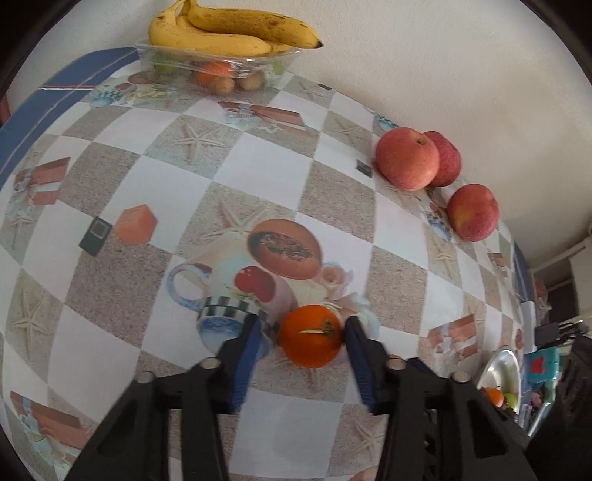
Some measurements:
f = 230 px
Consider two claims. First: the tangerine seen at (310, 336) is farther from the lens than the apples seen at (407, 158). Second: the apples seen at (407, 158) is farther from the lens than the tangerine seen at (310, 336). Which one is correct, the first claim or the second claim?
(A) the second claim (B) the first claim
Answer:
A
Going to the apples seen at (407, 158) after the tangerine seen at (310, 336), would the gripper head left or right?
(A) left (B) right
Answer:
B
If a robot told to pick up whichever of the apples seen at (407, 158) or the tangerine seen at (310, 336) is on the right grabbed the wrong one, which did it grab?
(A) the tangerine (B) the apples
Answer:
A
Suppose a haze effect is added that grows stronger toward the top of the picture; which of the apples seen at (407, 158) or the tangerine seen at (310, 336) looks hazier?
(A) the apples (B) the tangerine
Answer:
A
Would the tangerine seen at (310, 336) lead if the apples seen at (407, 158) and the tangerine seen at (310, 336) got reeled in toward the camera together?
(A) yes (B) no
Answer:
A
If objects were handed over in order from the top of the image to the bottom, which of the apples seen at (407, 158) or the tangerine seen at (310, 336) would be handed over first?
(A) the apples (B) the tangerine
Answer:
A
